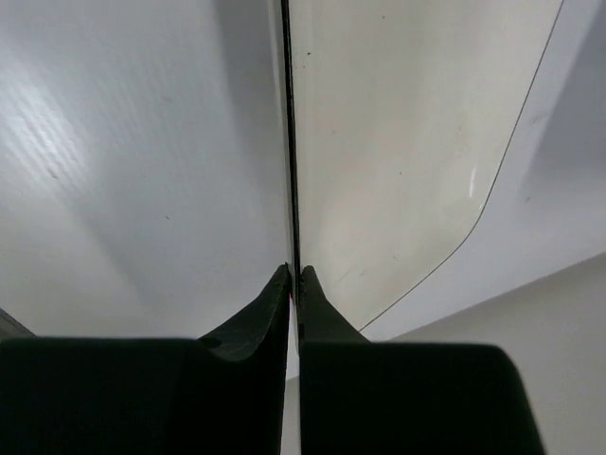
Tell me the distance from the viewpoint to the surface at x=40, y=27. 12.4 cm
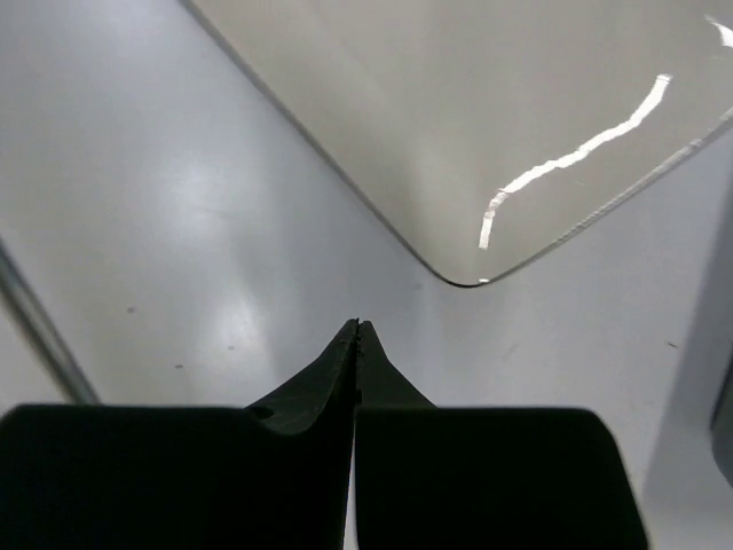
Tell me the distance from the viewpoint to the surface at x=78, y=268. 22.3 cm
